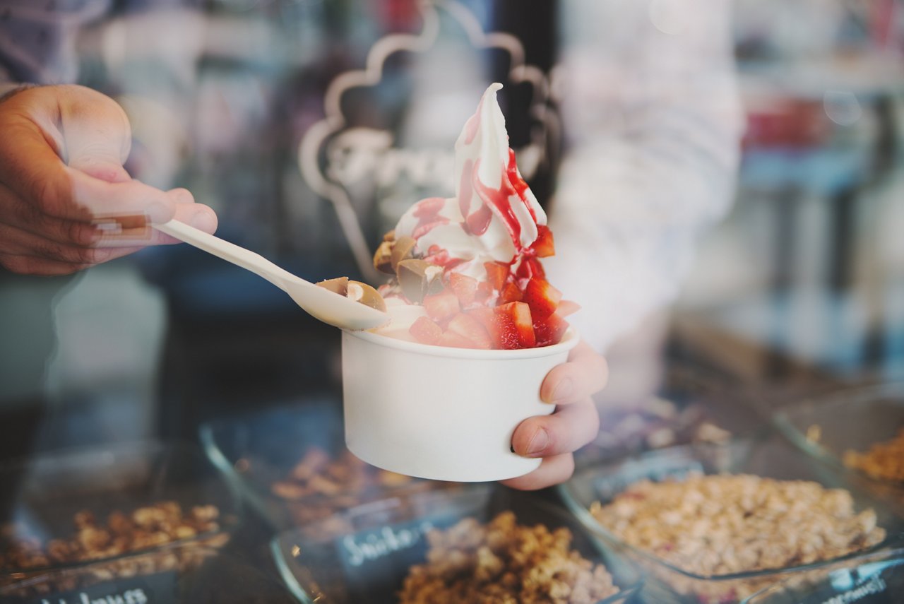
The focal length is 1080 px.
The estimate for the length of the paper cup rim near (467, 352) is 3.7 inches.
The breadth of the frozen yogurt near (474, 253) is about 3.0 inches.
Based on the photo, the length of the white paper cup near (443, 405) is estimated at 3.5 inches.
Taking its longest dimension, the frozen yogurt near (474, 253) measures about 4.6 inches.
